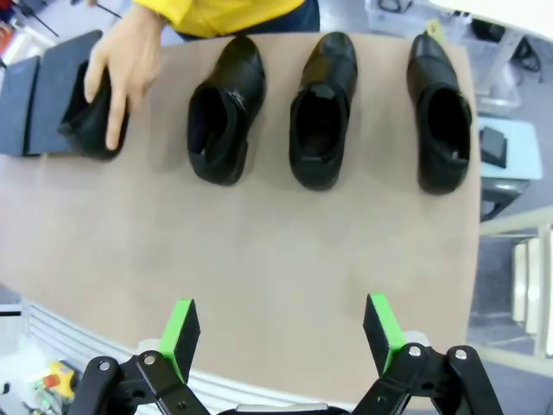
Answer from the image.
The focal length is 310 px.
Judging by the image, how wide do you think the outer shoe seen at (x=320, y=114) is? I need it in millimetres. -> roughly 73 millimetres
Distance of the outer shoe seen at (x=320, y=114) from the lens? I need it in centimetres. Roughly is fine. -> The depth is 41 centimetres.
